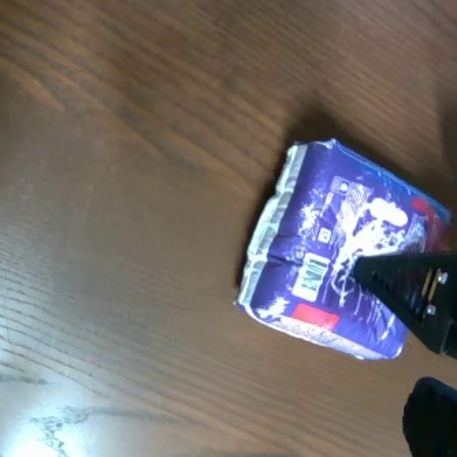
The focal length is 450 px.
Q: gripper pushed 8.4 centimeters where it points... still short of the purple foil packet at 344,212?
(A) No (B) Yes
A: (B) Yes
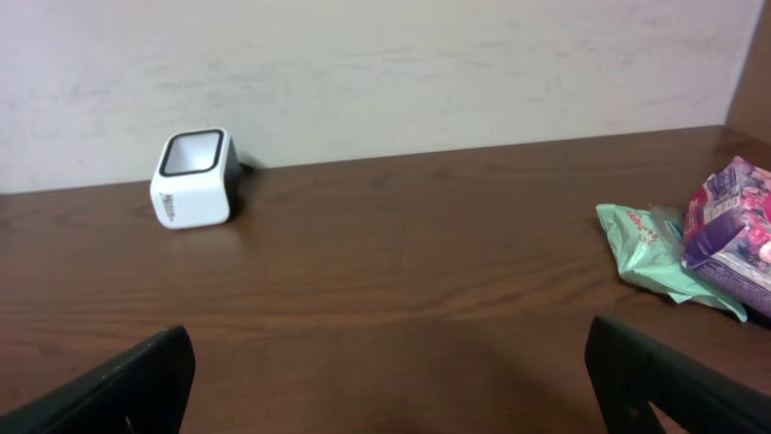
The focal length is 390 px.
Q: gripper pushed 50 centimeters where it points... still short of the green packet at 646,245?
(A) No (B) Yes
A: (A) No
